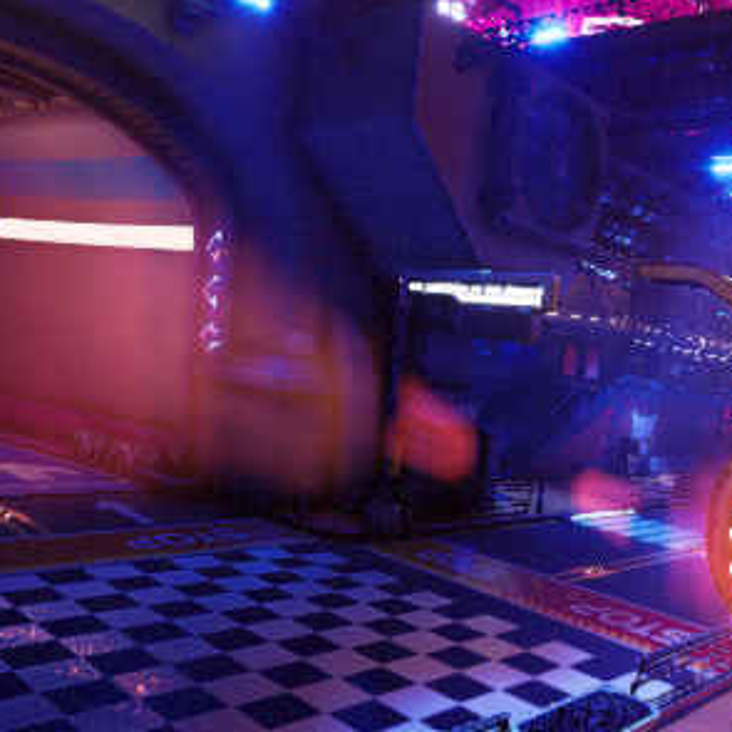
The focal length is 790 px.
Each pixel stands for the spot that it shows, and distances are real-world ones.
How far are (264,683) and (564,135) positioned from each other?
17.5m

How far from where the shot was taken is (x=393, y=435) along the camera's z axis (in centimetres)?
2264

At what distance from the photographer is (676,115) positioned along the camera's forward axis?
32944mm

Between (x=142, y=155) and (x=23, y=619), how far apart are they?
18.1 m

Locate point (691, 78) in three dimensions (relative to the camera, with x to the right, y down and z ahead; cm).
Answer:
(1358, -1180, 3262)

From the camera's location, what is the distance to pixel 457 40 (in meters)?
21.0

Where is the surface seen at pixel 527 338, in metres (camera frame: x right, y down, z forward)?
(3.95, -0.60, 18.92)

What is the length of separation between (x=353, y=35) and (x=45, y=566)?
1490cm

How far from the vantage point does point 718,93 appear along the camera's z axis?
31810 mm

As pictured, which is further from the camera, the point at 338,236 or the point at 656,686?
the point at 338,236

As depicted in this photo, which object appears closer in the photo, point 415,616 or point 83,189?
point 415,616

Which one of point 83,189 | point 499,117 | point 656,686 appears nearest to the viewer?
point 656,686

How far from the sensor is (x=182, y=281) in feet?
99.1

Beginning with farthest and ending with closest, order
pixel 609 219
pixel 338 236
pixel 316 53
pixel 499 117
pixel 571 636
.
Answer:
pixel 609 219
pixel 338 236
pixel 316 53
pixel 499 117
pixel 571 636

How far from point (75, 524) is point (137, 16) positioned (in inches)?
483

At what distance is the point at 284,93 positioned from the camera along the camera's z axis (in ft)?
78.9

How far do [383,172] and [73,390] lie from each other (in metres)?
17.9

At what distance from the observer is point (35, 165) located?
33447 millimetres

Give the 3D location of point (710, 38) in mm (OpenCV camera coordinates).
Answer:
(13611, -12693, 30871)

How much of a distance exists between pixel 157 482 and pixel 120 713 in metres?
15.5

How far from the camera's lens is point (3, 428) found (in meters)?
36.0

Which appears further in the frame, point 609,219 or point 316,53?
point 609,219

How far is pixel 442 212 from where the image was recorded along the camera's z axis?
22.0 meters
